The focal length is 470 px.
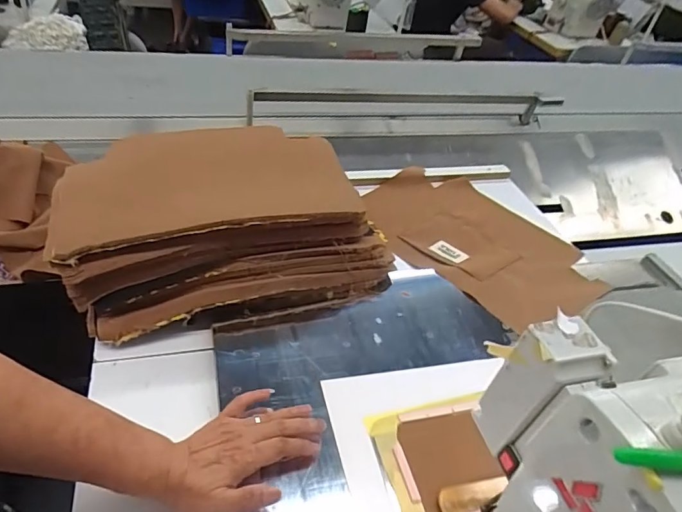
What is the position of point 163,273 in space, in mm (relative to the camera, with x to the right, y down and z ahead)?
(-227, 22, 577)

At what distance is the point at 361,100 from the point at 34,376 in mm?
966

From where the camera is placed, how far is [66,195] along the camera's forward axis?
24.89 inches

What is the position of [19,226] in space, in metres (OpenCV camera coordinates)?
(-0.595, -0.056, 0.812)

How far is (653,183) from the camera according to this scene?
1.391 metres

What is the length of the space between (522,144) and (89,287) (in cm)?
109.2

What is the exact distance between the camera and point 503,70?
5.097ft

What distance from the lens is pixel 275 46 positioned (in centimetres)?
144.2

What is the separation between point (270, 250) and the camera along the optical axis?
630 millimetres

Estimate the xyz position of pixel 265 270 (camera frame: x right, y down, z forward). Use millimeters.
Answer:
(-106, 20, 635)

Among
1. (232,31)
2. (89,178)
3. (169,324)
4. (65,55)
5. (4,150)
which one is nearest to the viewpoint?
(169,324)

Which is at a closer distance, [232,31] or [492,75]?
[232,31]

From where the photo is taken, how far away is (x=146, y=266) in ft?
1.857

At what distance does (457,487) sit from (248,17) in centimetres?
256.1

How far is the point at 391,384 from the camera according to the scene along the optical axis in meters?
0.586

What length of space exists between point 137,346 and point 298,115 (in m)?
0.742

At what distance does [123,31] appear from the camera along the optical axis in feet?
4.483

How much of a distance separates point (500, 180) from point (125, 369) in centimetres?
81.6

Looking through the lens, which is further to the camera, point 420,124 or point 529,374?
point 420,124

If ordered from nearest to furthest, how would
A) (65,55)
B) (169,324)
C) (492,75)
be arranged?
1. (169,324)
2. (65,55)
3. (492,75)

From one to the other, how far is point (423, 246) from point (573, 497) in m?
0.544

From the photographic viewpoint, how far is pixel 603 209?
127.9 centimetres

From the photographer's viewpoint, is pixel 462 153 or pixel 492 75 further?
pixel 492 75
